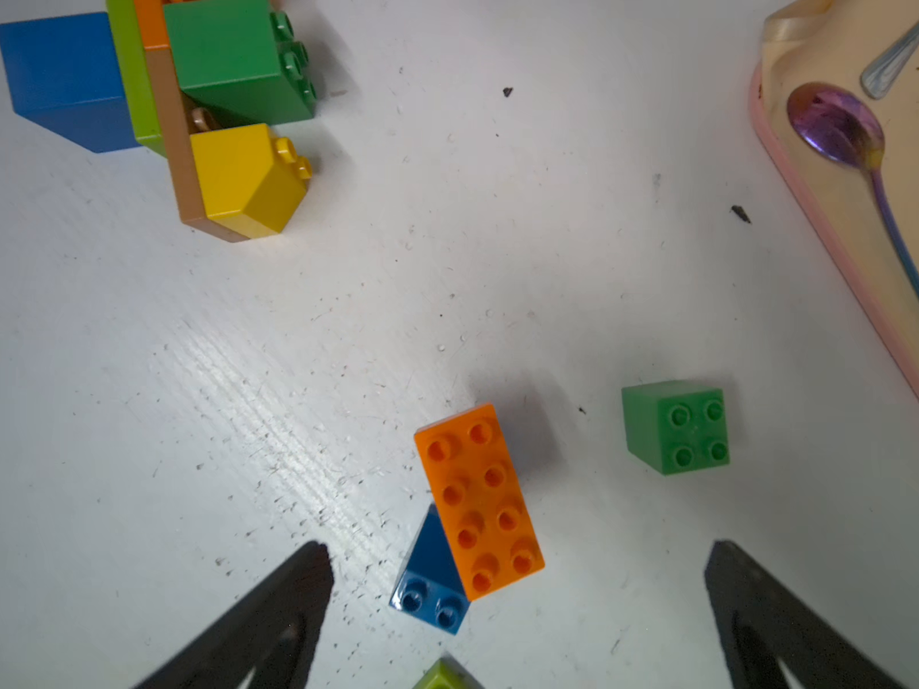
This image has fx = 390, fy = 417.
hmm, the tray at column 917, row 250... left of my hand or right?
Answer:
right
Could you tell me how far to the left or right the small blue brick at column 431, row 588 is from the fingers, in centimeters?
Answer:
left 3.6 cm
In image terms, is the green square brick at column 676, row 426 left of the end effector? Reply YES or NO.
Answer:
NO
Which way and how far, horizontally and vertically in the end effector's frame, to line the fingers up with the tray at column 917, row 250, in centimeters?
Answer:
right 22.7 cm, then up 3.3 cm
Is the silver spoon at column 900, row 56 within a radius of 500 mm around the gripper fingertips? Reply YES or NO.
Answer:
YES
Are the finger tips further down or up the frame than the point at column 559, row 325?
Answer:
down
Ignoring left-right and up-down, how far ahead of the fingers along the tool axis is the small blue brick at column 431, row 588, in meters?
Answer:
0.040 m
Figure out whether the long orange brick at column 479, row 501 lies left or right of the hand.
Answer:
left
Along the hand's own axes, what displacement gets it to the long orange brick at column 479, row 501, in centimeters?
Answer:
left 1.4 cm, then down 2.8 cm, then forward 4.3 cm
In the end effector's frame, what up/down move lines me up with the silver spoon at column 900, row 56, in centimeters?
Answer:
up 12.5 cm
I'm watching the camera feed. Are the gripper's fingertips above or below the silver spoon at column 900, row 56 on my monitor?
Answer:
below
